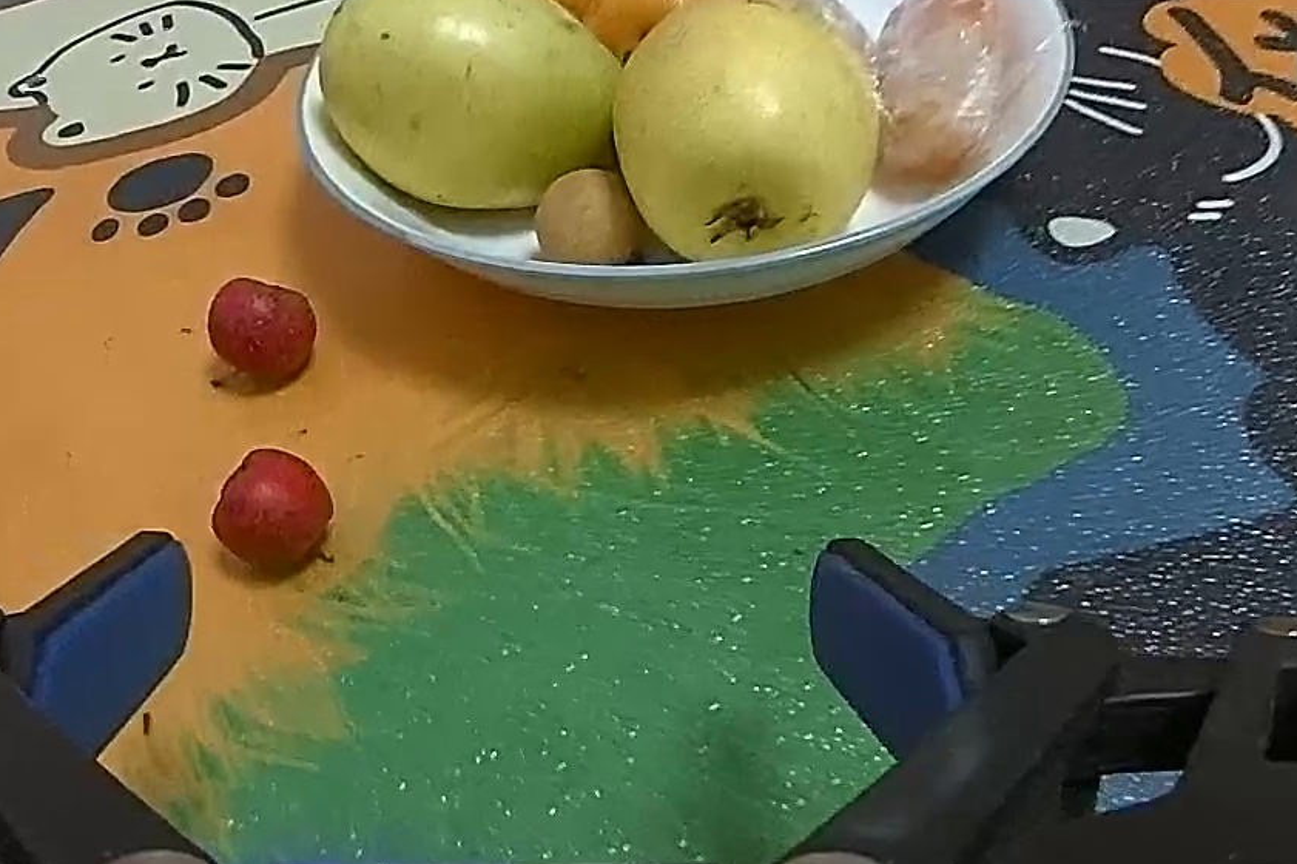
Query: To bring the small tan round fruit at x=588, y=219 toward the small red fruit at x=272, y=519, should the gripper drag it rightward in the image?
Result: no
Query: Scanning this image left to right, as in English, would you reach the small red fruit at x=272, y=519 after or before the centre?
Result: before
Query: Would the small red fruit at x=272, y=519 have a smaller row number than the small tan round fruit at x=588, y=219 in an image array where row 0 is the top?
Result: no
